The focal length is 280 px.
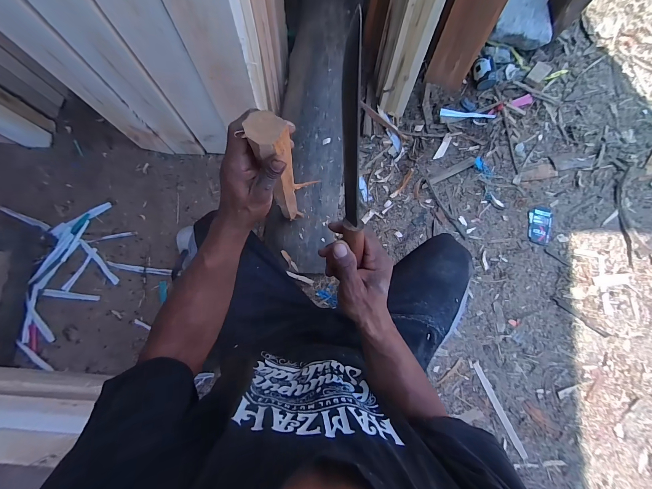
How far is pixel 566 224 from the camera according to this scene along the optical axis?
2.844 feet

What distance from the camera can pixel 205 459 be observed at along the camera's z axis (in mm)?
224

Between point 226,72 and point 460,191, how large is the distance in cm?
72.5

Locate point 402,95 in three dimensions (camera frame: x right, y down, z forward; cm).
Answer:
(23.3, -45.6, 85.0)

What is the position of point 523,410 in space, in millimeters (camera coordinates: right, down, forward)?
(562, 471, 792)

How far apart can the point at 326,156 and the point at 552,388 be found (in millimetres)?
923

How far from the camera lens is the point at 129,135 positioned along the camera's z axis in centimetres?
83.0

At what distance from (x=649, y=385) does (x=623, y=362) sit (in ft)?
0.307

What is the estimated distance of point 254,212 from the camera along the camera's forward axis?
33.6 centimetres

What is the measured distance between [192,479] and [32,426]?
2.283 ft

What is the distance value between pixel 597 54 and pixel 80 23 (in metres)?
1.455

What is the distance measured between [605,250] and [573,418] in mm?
500

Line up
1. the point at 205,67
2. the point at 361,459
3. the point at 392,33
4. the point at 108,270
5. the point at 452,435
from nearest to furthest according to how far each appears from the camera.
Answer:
the point at 361,459
the point at 452,435
the point at 205,67
the point at 392,33
the point at 108,270

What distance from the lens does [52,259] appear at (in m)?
0.865

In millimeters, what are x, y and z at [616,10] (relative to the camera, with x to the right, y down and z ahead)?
(1047, -844, 1005)

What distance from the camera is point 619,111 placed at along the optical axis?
3.031ft

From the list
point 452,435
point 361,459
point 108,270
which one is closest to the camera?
point 361,459

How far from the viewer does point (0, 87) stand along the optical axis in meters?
0.757

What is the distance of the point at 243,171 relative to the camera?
309 mm

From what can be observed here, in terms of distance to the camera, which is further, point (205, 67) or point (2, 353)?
point (2, 353)

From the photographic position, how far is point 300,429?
28.4cm

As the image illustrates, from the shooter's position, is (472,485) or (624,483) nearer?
(472,485)
